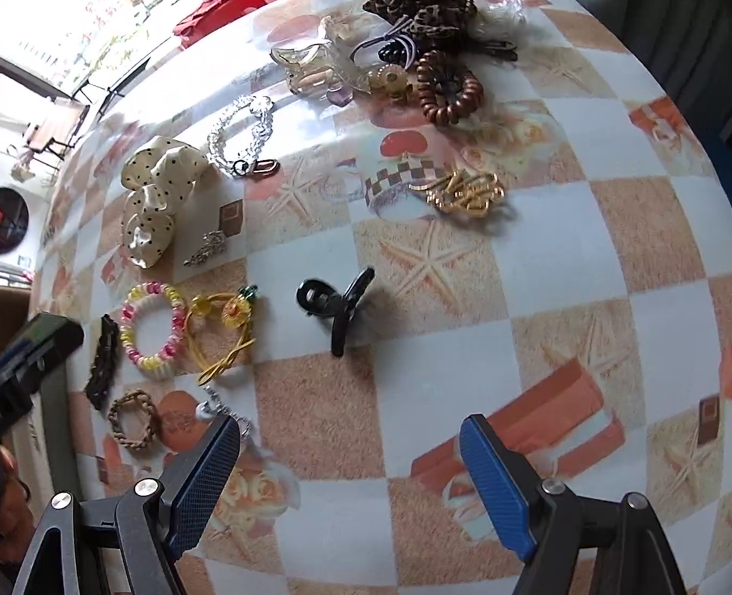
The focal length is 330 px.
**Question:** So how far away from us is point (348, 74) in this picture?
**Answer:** ~185 mm

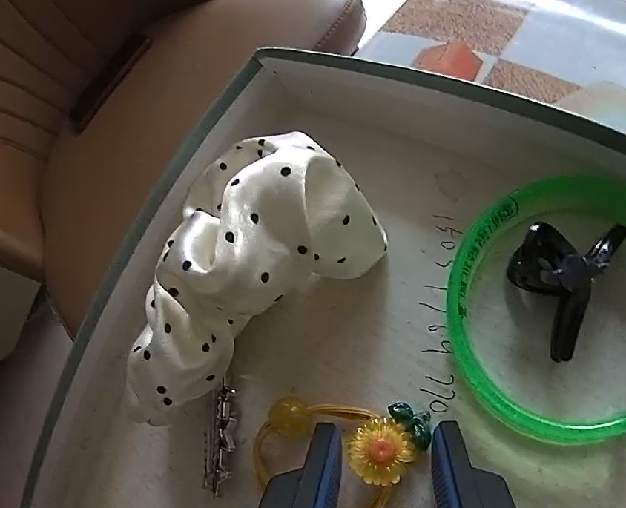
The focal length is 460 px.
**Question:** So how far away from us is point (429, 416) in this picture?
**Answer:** ~122 mm

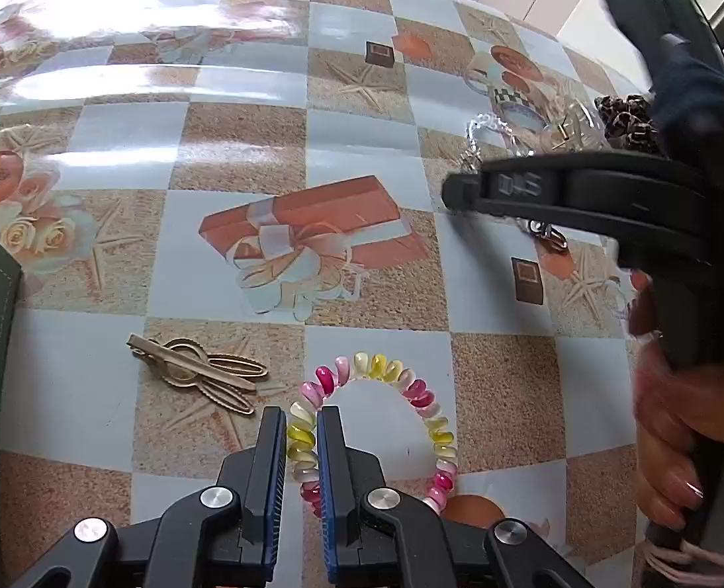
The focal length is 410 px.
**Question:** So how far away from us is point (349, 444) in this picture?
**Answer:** ~152 mm

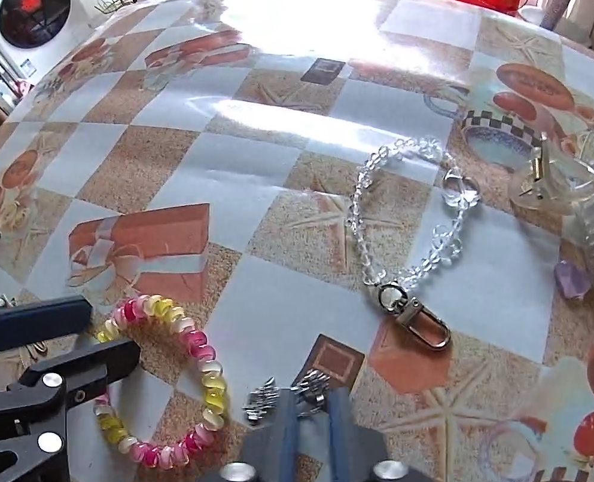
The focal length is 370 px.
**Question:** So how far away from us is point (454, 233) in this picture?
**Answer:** ~144 mm

